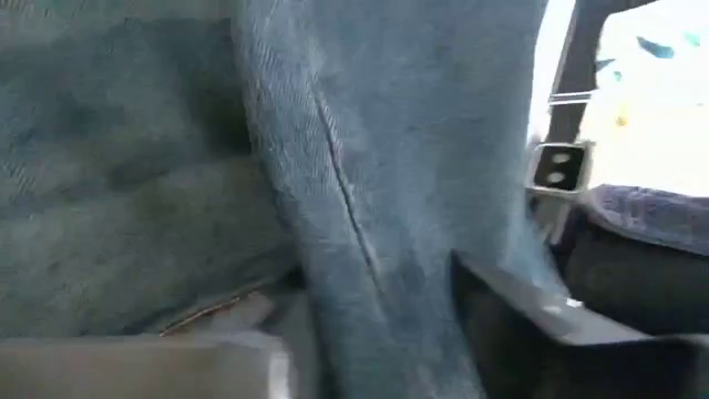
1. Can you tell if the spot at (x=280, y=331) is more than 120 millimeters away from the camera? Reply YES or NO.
NO.
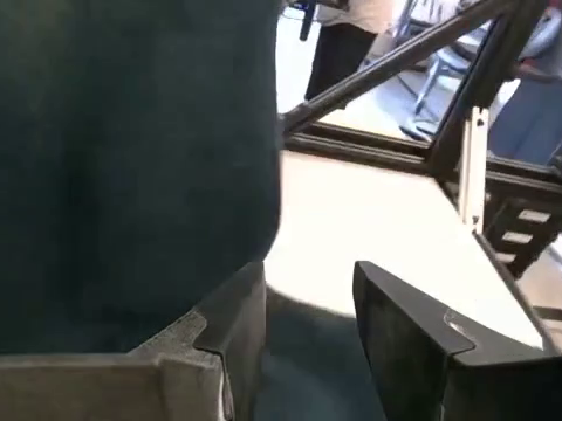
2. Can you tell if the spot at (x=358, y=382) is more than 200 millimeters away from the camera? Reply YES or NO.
YES.
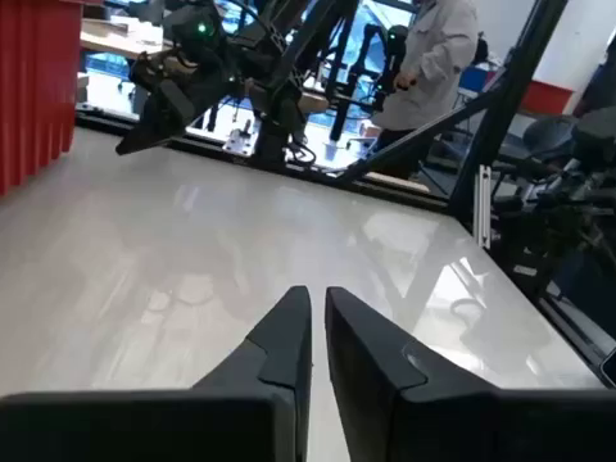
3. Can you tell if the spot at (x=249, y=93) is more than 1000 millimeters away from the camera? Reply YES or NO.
NO.
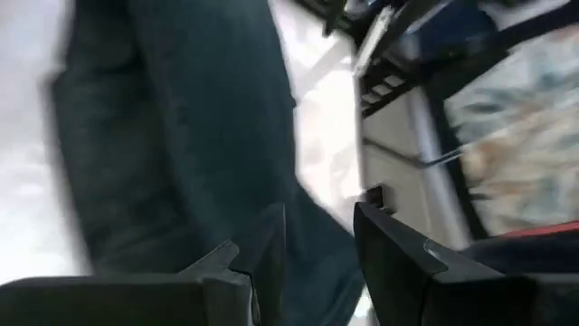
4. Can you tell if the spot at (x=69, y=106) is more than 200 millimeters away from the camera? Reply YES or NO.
YES.
